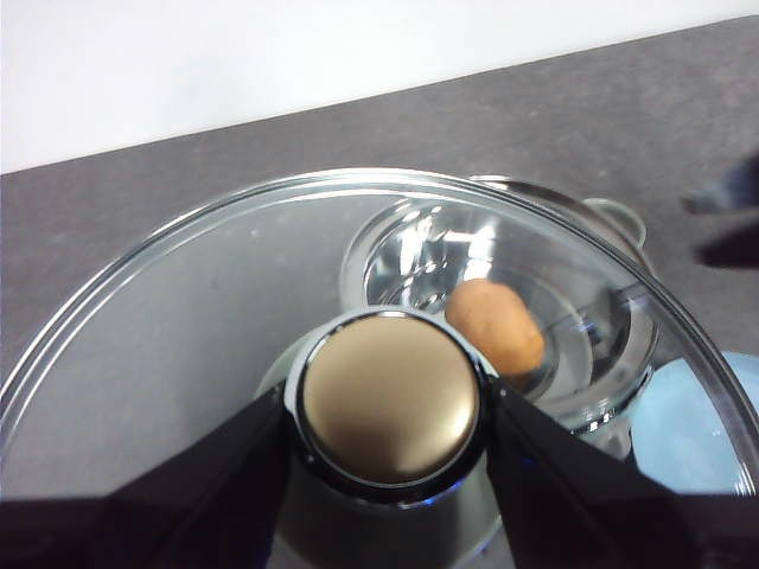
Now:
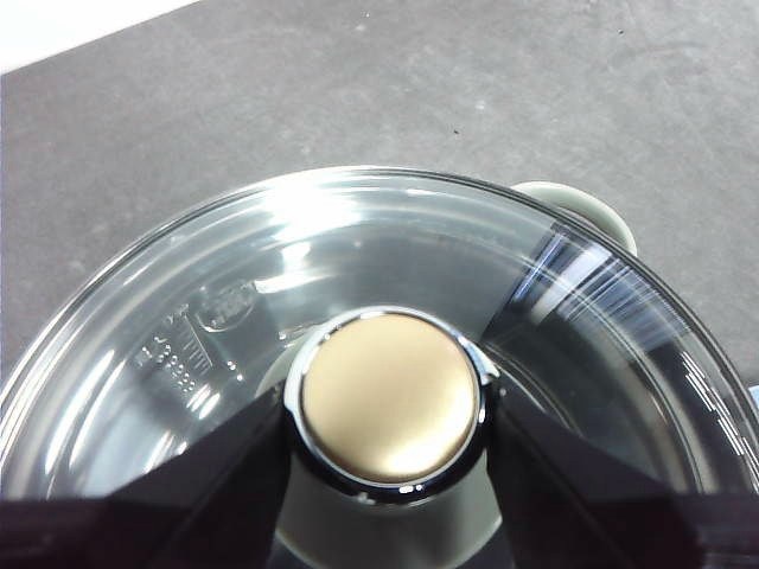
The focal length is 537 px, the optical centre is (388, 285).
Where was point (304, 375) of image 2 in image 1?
moved
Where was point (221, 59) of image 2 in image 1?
[442, 119]
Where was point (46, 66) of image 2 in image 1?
[342, 107]
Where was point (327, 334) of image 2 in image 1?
moved
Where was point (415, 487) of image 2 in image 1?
moved
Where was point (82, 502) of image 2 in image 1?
on the gripper
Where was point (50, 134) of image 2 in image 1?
[340, 144]
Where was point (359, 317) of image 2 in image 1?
moved
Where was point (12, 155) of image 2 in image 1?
[318, 151]
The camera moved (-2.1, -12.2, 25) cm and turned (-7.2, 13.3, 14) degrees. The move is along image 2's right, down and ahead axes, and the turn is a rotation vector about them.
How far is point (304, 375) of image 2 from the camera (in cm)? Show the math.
Match in image 1: it moved, so can't triangulate
Estimated depth ≈ 11.3 cm
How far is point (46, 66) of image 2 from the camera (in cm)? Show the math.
Match in image 1: (342, 107)
Lens distortion: small
Corrected for the turn = (342, 107) rotated by (7.2, -13.3, -14) degrees = (150, 50)
Parallax in x = 150 - 46 = 104 px
Pixels from centre = 150 - 388 = -238 px
Depth = (focal length × move right - pixels from centre × move ahead) / parallax = (537 × (-2.1) - (-238) × 25) / 104 = (-1127.7 - (-5950)) / 104 = 4822.3 / 104 = 46.4 cm
